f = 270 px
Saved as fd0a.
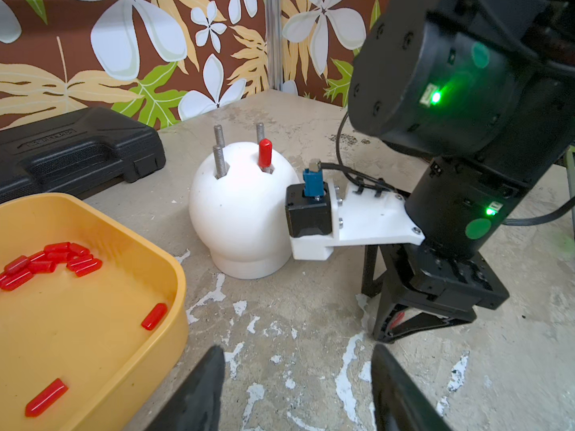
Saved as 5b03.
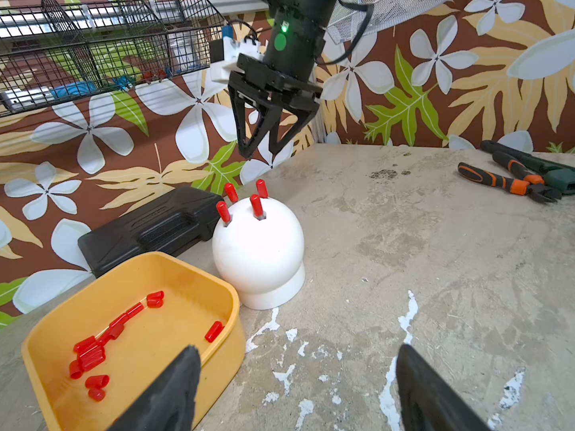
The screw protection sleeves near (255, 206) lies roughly 21.9 cm from the fingertips.
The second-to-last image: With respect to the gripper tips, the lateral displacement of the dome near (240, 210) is 5.3 cm to the left.
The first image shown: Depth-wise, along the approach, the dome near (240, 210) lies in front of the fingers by 15.0 cm.
